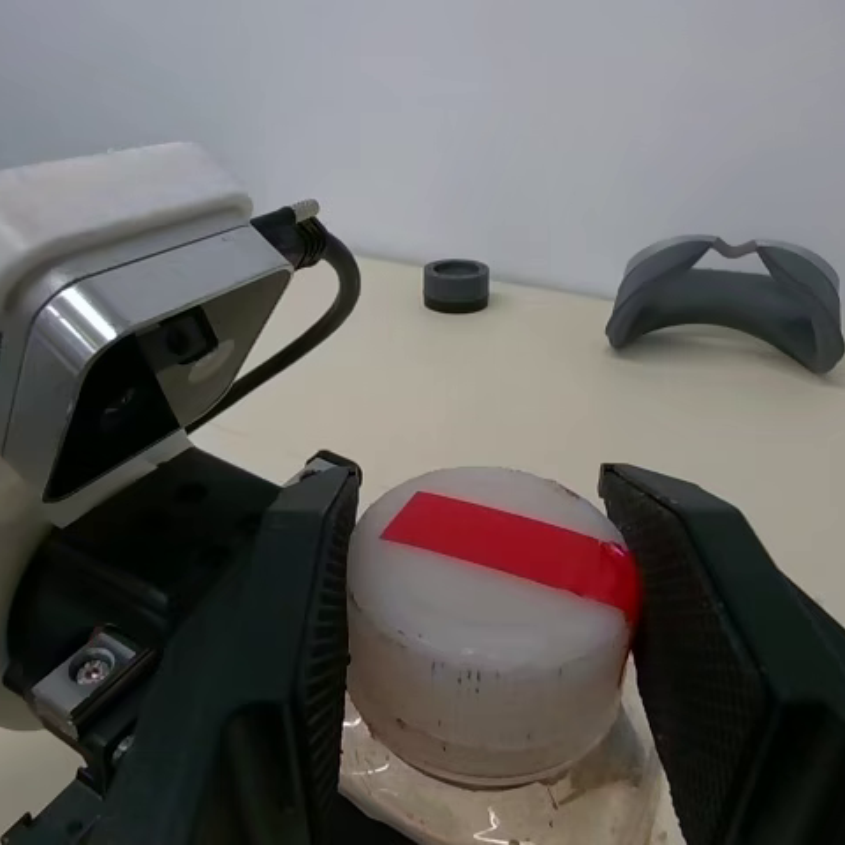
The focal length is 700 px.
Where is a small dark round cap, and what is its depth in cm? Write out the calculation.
Pixel: (455, 282)
Opposite edges: (425, 286), (488, 286)
Size in the image = 488 - 425 = 63 px
Real size ≈ 5.8 cm
Distance = focal length × real size / size in the image = 700 × 5.8 / 63 = 64.4 cm
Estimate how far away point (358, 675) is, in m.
0.085
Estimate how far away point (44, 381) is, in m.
0.096
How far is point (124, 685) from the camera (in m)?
0.121
